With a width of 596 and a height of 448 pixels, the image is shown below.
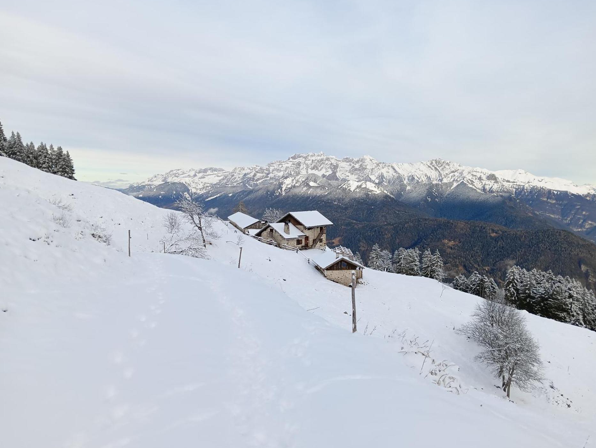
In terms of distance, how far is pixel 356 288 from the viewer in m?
34.2

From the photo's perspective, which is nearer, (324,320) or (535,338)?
(324,320)

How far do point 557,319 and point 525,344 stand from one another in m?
36.1

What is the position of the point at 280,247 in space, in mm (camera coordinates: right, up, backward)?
(-3325, -4307, -48512)

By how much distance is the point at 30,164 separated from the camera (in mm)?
54154

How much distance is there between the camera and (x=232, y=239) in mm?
39439

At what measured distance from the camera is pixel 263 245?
40895 mm

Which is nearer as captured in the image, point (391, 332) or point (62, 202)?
point (391, 332)

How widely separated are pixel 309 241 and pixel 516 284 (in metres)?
44.3

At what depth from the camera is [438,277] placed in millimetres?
67369

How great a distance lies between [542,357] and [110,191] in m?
59.3

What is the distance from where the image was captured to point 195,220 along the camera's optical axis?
1429 inches

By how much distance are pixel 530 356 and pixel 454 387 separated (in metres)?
22.0

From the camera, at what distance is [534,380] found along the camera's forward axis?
2320cm

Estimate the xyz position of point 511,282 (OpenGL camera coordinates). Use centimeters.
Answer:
(4569, -1250, -5514)

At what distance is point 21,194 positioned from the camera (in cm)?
1088

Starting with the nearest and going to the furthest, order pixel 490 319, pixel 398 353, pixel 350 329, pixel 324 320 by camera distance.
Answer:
pixel 398 353, pixel 324 320, pixel 350 329, pixel 490 319

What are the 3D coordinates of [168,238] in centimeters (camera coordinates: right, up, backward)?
(-1645, -176, -3255)

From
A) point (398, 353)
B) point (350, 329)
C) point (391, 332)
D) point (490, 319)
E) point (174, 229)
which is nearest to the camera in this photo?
point (398, 353)

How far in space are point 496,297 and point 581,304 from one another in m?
31.1

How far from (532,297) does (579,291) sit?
10.5 metres

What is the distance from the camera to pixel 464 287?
63976 millimetres

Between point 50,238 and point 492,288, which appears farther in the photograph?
point 492,288
